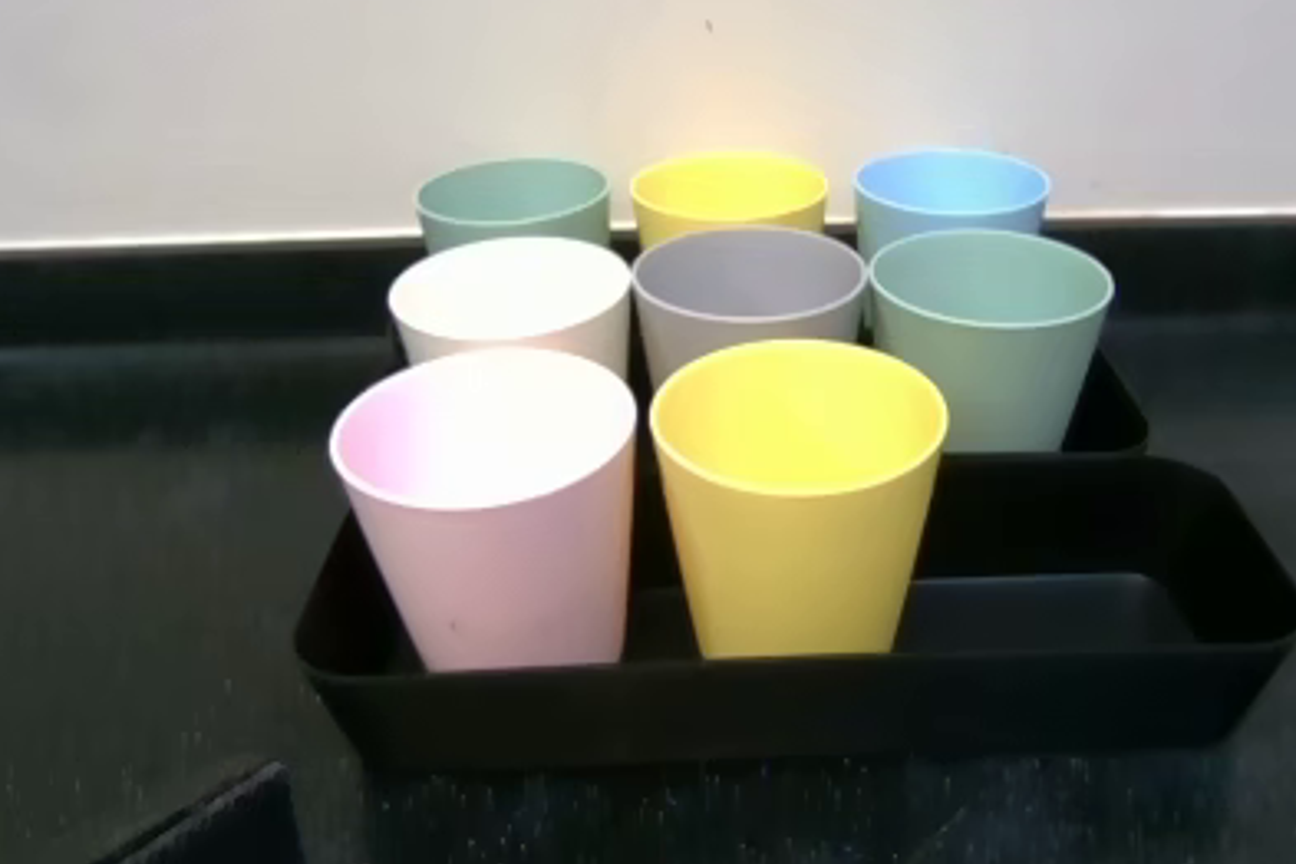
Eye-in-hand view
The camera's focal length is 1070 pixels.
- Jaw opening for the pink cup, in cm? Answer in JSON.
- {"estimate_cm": 6.4}
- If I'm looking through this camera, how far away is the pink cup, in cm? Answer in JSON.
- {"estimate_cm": 23.7}
